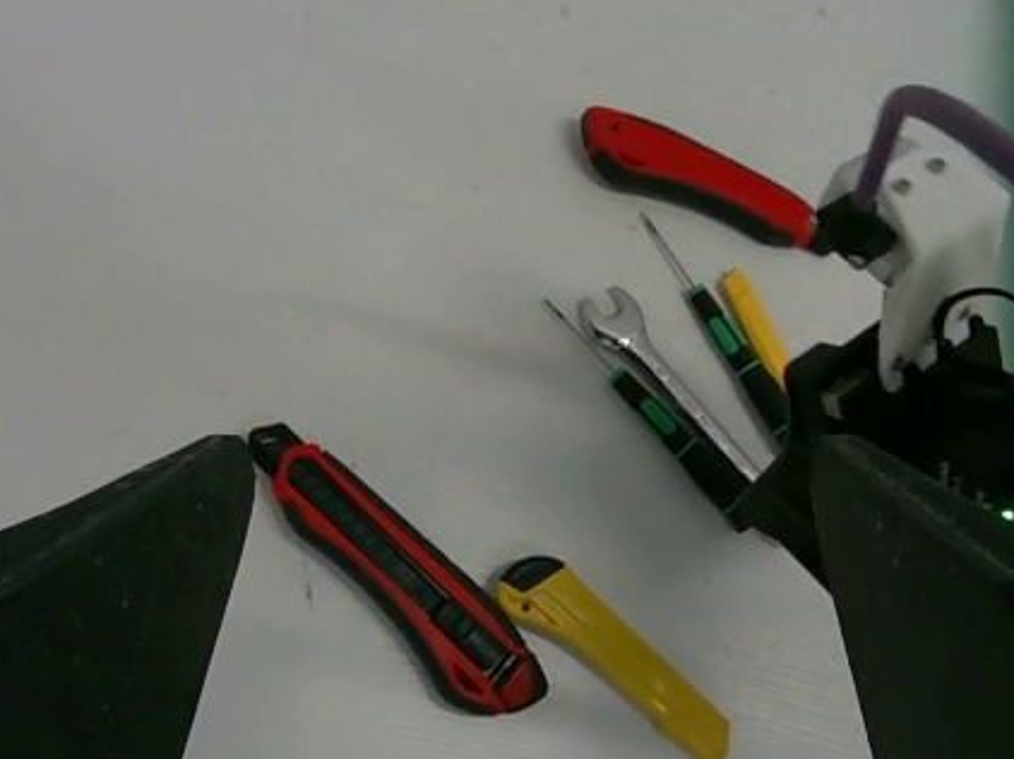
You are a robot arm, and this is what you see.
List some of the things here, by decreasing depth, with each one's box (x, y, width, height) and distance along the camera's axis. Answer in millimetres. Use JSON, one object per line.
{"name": "red black utility knife", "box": [579, 106, 238, 144], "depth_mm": 478}
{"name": "silver wrench", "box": [579, 286, 183, 197], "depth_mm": 459}
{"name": "red black utility knife", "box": [250, 425, 298, 291], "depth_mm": 372}

